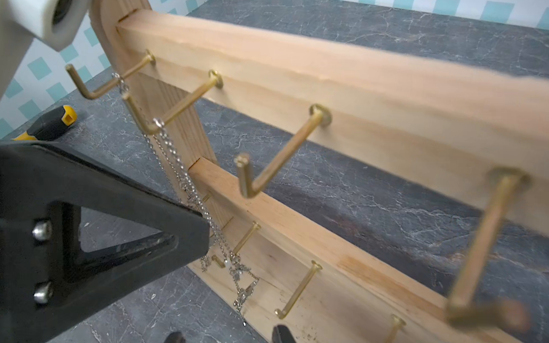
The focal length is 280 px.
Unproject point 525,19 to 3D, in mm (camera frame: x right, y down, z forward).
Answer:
(307, -174, 429)

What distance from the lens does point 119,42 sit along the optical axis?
0.125m

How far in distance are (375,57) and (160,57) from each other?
0.083 metres

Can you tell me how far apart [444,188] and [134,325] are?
23.9 centimetres

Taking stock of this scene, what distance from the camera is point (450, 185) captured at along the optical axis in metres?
0.071

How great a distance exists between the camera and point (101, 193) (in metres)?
0.094

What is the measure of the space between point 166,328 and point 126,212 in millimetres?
153

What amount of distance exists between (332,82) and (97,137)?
406mm

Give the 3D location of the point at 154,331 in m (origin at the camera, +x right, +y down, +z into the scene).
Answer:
(-0.097, 0.121, 0.208)

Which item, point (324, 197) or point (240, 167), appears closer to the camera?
point (240, 167)

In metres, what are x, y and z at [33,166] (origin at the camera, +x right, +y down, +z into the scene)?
(-0.077, -0.002, 0.079)

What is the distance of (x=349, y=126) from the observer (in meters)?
0.078

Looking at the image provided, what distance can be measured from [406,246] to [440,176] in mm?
187

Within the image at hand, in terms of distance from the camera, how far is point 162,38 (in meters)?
0.106

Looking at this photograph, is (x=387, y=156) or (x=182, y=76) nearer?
(x=387, y=156)

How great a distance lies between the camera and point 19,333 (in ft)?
0.259

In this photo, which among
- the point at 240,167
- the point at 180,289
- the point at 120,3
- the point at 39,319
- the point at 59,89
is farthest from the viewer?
the point at 59,89

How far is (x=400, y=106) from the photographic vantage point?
68 millimetres

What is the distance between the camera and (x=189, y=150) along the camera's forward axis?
180mm

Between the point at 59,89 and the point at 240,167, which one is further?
the point at 59,89

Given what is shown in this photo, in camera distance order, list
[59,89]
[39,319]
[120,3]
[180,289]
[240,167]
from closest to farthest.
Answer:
[240,167] → [39,319] → [120,3] → [180,289] → [59,89]

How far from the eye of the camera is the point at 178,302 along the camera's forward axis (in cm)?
22.2
